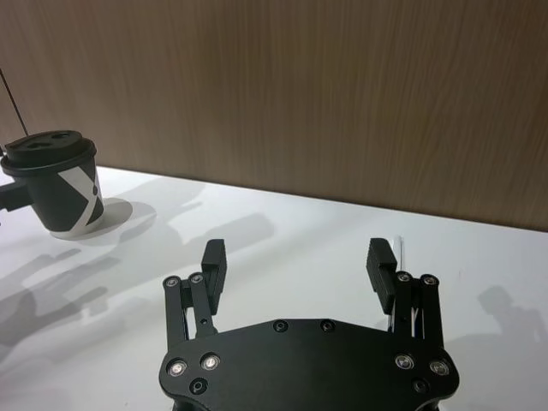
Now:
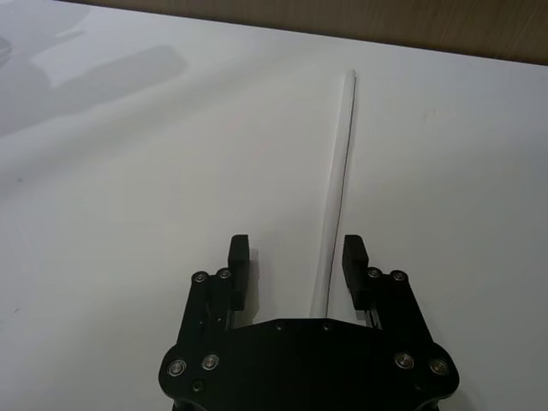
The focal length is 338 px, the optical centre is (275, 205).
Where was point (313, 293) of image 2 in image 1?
out of view
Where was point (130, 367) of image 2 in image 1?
out of view
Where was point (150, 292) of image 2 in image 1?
out of view
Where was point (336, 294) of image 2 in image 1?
out of view
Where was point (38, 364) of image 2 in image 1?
out of view
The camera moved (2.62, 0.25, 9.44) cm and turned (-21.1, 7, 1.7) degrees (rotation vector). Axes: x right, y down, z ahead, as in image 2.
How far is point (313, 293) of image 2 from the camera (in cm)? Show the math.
Match in image 1: out of view, so can't triangulate
Depth by eye: about 17.8 cm
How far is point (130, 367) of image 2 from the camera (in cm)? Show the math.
Match in image 1: out of view, so can't triangulate
Depth by eye: about 16.2 cm
